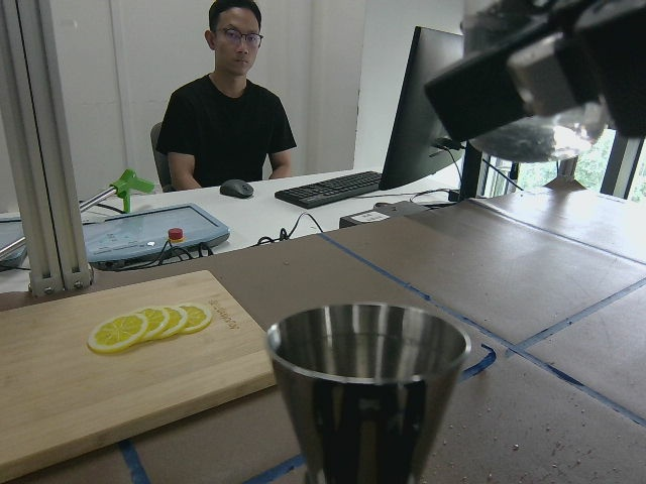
(1) am i right that the spot at pixel (445, 150) is further from camera than the spot at pixel (55, 329)
True or false?
Solution: true
(2) Give the depth of the spot at pixel (122, 142) relative to the camera. In cm, please.
Solution: 239.7 centimeters
(3) Roughly how far is the spot at pixel (55, 329) from the spot at pixel (513, 29) in the actual scene (cm)?
Solution: 51.2 centimeters
